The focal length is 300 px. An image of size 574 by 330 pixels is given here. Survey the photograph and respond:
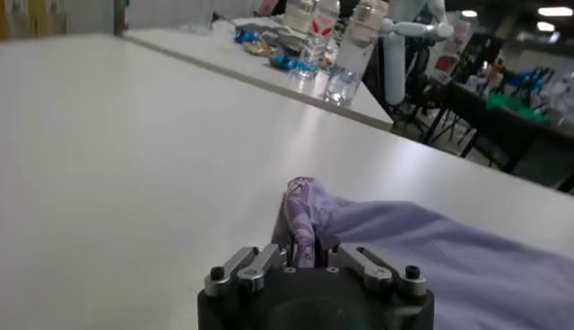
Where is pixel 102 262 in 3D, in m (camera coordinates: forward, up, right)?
(0.169, -0.053, -0.106)

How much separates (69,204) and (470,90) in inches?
118.60

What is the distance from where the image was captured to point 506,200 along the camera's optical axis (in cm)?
44.7

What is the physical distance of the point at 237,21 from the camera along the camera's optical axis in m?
1.365

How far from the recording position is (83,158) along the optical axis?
239 millimetres

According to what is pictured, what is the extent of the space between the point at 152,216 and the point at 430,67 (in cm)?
548.4

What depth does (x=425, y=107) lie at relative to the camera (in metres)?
3.597

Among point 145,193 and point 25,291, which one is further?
point 145,193

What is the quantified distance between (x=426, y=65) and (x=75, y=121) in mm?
4042

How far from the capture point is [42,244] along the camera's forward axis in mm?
166

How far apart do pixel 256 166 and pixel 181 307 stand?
171 mm

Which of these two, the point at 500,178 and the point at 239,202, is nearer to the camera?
the point at 239,202

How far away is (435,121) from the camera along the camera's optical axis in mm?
2978

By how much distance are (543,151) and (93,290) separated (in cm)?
283.2

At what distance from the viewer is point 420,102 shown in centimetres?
356.8

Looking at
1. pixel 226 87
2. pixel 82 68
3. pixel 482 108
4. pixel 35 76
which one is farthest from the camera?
pixel 482 108

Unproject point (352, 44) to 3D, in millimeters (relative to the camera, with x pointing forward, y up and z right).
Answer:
(599, 255, 134)

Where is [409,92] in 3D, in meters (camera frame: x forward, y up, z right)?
(3.601, 0.939, 1.493)

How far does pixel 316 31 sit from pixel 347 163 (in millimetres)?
470

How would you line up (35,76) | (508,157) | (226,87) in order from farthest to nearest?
1. (508,157)
2. (226,87)
3. (35,76)

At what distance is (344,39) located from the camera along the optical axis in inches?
24.07

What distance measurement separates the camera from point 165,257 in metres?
0.184
